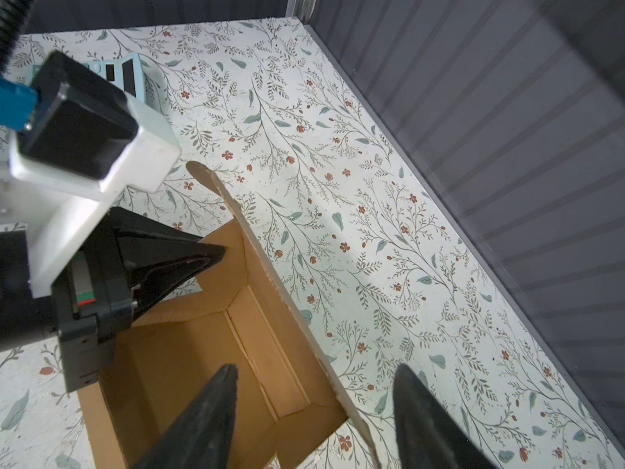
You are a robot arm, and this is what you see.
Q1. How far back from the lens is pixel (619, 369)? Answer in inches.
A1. 16.8 in

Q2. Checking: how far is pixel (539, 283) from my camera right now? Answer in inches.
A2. 18.6 in

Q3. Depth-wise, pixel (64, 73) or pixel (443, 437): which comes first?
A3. pixel (443, 437)

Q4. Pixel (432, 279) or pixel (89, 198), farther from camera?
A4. pixel (432, 279)

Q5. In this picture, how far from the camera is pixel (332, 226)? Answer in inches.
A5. 17.3 in

